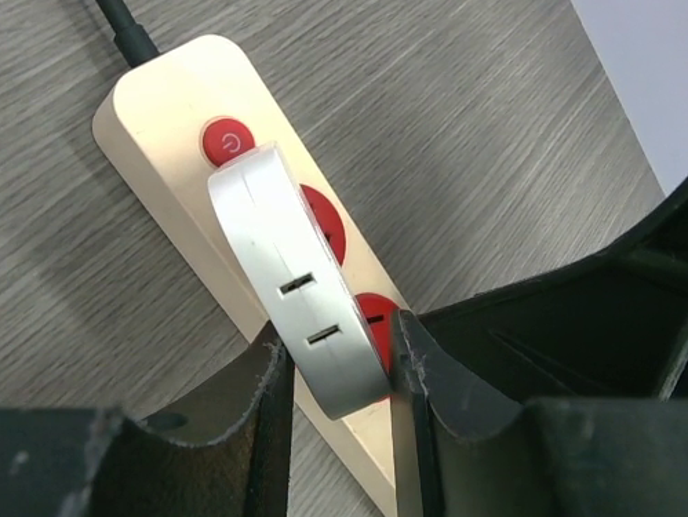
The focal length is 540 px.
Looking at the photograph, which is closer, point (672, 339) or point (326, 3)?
point (672, 339)

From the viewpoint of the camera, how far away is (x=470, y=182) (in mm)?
259

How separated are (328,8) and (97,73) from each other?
98 mm

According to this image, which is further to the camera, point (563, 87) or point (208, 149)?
point (563, 87)

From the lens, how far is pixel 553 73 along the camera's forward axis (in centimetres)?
30.4

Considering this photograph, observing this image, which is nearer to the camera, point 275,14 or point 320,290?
point 320,290

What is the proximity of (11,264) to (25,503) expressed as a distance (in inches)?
5.74

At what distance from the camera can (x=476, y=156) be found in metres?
0.263

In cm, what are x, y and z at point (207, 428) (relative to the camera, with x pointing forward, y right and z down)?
(7.0, -1.7, 2.2)

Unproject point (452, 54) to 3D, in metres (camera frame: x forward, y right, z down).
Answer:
(0.260, 0.053, -0.099)

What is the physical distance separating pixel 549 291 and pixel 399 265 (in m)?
0.093

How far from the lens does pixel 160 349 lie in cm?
17.5

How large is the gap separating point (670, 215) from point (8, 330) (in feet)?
0.565

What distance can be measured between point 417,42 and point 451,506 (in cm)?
22.8

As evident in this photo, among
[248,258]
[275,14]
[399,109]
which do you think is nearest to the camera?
[248,258]

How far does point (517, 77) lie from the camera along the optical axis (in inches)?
11.24

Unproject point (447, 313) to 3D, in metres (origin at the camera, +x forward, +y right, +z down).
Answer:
(0.167, 0.032, 0.017)

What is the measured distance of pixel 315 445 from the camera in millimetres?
202

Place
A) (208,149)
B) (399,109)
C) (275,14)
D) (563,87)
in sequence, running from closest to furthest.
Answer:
(208,149)
(275,14)
(399,109)
(563,87)

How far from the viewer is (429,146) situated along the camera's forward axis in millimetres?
246

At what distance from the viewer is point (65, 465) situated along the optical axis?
0.032m

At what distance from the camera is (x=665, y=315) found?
125 mm

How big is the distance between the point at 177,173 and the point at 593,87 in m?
0.276
